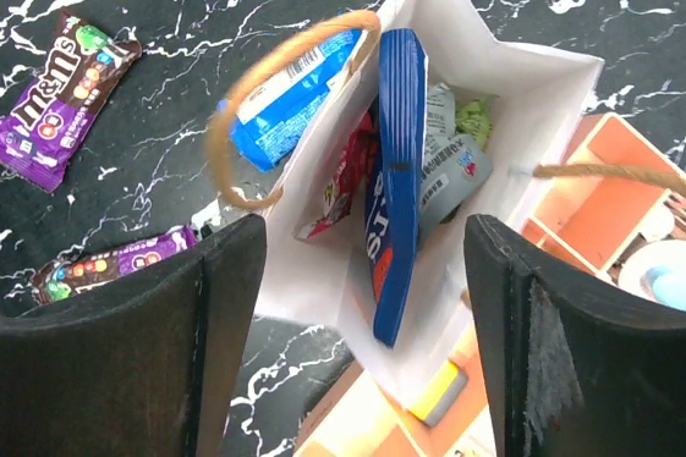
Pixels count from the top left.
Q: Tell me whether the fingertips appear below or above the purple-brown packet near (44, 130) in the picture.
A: below
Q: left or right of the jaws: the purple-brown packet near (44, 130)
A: left
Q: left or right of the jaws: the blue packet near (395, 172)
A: right
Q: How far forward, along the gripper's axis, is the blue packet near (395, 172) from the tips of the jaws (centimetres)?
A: roughly 4.8 centimetres
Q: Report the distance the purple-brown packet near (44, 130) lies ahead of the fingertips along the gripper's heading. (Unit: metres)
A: roughly 0.161 metres
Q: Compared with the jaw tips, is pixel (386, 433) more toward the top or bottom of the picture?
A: bottom
